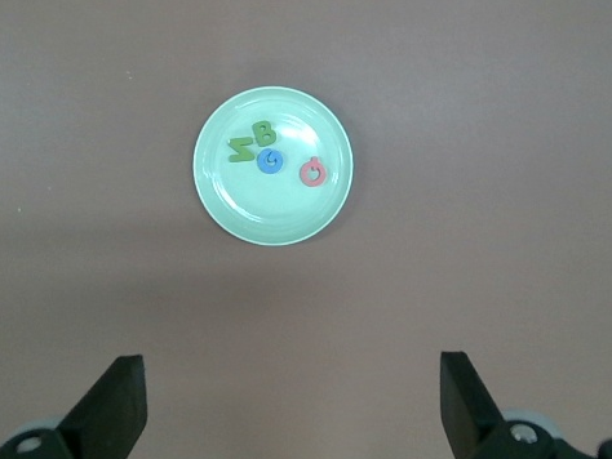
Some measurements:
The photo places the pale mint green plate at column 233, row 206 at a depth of 0.637 m.
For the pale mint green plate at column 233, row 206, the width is 0.201 m.
